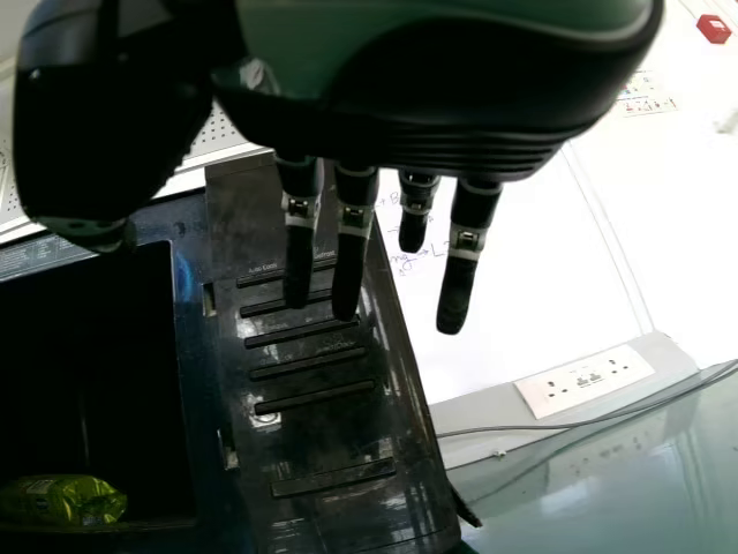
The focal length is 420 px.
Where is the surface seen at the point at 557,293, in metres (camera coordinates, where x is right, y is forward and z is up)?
(0.336, 0.776, -0.086)

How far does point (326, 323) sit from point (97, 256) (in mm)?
183

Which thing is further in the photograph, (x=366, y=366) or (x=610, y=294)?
(x=610, y=294)

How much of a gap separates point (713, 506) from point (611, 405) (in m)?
0.310

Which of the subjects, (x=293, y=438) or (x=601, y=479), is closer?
(x=293, y=438)

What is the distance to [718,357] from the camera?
0.681 metres

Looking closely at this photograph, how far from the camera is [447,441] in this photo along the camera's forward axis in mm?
634

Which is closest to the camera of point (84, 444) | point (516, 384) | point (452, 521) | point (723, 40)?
point (452, 521)

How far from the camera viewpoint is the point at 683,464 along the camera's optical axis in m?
0.575

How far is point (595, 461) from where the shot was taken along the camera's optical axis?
59.5cm

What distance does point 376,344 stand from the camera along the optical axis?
0.740 feet

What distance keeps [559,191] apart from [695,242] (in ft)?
1.158

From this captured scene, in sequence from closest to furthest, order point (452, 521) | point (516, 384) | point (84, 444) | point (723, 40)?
point (452, 521), point (84, 444), point (516, 384), point (723, 40)

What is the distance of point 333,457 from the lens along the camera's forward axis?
200 millimetres

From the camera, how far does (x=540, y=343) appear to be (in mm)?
741

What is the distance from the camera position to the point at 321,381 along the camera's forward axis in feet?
0.708

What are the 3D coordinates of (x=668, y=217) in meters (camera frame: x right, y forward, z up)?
(0.647, 0.826, 0.072)

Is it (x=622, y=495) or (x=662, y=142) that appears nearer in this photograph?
(x=622, y=495)

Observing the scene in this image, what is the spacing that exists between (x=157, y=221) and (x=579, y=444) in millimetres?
684

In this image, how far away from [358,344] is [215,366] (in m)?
0.093

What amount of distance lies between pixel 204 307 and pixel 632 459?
0.714 meters

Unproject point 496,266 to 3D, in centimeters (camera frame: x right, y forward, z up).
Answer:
(21.8, 80.3, -3.2)

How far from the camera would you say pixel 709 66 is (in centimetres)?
103.5
